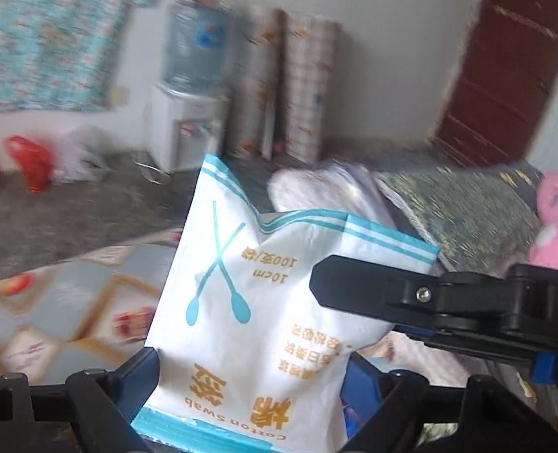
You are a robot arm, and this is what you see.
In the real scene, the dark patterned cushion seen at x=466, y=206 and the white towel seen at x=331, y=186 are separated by 0.29 m, point to point.
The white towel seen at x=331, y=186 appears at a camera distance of 0.60 m.
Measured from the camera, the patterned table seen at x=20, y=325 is 0.36 m away.
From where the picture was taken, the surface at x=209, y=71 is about 1.45 m away.
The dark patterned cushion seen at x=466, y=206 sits 0.66 m from the camera.
